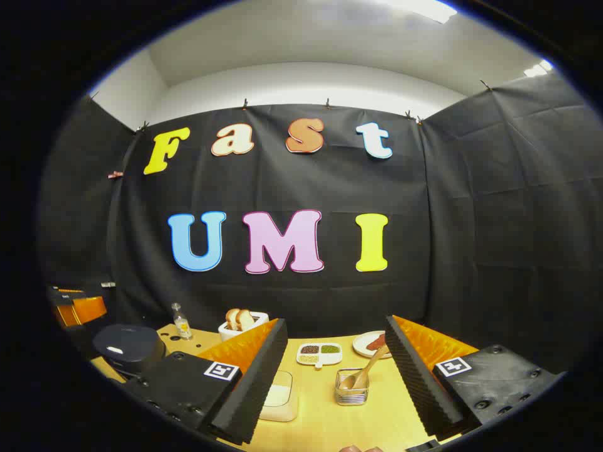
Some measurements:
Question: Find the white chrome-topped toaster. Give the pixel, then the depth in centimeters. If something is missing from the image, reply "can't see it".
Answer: can't see it

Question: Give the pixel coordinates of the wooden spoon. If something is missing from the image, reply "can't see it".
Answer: column 369, row 369

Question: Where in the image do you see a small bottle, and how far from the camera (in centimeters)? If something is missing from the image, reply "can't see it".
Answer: column 181, row 321, 66.3 centimeters

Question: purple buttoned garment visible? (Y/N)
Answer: N.

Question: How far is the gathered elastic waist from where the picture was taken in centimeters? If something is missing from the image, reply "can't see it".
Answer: can't see it

